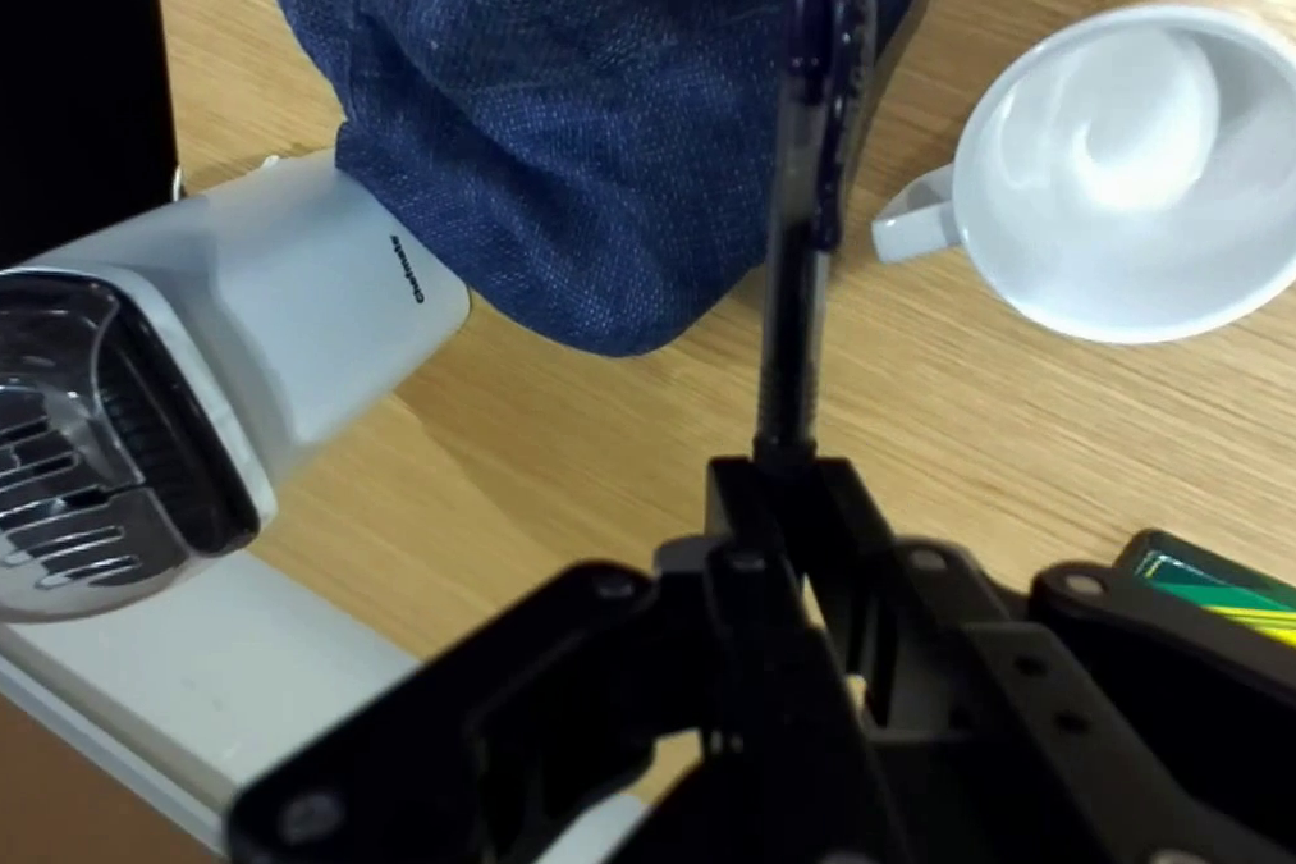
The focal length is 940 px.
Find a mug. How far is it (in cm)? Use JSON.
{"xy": [1143, 183], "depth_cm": 31.3}
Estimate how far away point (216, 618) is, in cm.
79.4
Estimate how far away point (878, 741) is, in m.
0.095
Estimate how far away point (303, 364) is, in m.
0.418
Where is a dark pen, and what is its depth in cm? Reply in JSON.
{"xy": [804, 209], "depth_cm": 14.7}
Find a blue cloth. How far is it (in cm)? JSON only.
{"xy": [561, 146], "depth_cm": 38.5}
